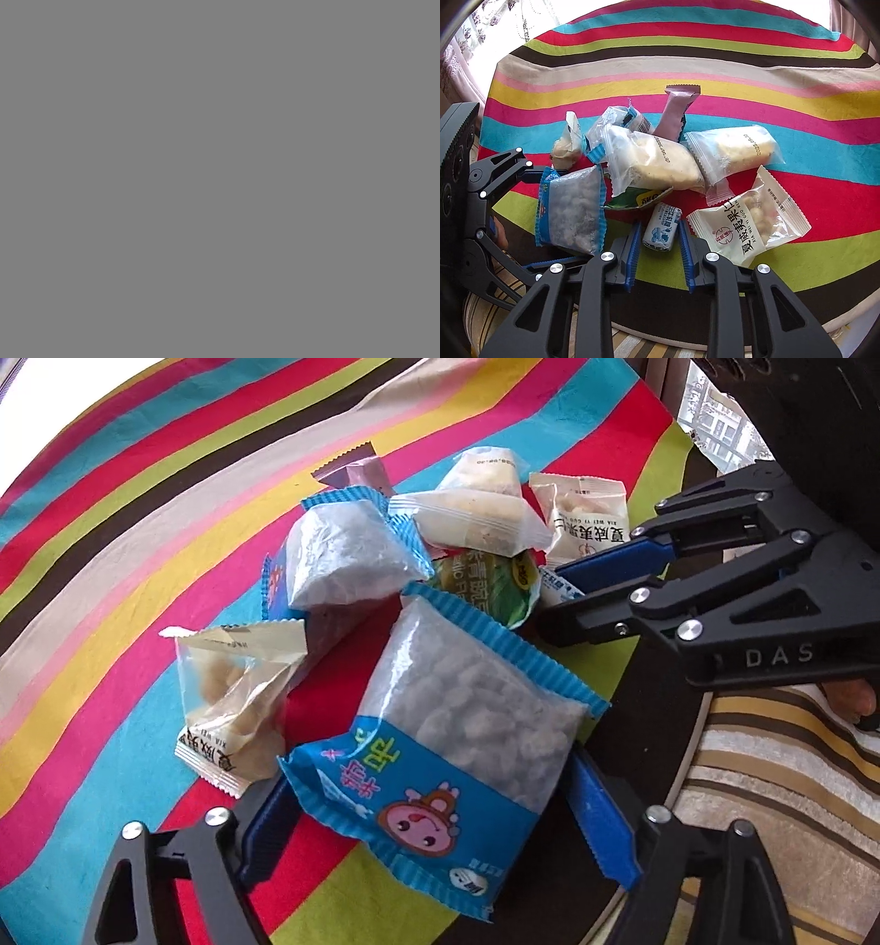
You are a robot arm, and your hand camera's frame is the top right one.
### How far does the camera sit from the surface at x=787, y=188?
12.4 centimeters.

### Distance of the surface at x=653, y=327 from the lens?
9.3 centimeters.

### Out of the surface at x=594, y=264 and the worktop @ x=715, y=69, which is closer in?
The surface at x=594, y=264.

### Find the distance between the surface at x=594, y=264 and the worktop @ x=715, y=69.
30.5 centimeters.

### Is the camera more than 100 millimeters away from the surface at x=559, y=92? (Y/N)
Y.

